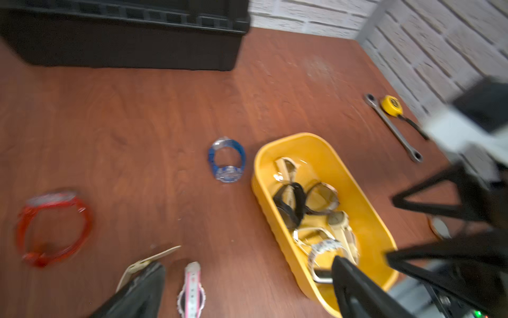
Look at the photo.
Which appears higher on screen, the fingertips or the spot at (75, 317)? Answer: The fingertips.
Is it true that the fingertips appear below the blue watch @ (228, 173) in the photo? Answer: Yes.
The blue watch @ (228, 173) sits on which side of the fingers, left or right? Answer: Left.
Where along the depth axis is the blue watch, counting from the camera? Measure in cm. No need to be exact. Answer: 29 centimetres.
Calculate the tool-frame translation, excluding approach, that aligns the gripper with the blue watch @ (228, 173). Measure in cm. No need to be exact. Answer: Left by 4 centimetres and down by 6 centimetres.
